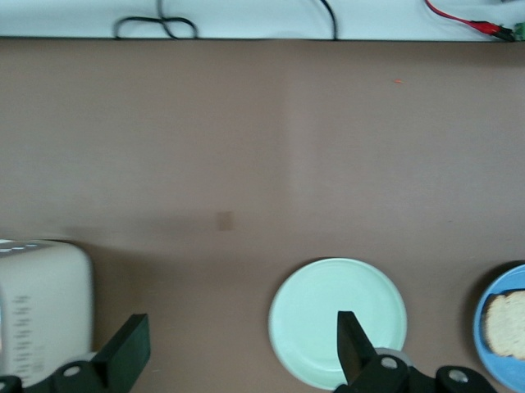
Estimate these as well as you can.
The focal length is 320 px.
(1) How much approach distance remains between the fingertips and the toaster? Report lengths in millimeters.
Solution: Approximately 232 mm
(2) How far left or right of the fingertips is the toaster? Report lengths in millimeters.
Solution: Left: 268 mm
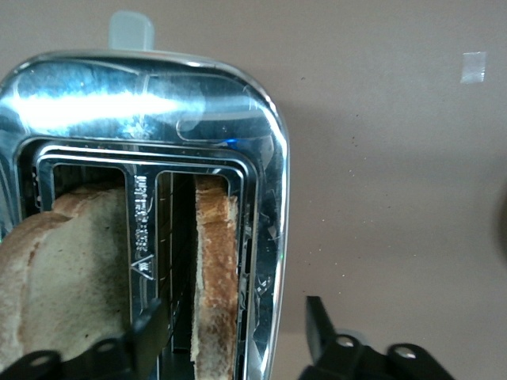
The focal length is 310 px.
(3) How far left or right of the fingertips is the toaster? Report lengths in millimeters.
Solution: Left: 38 mm
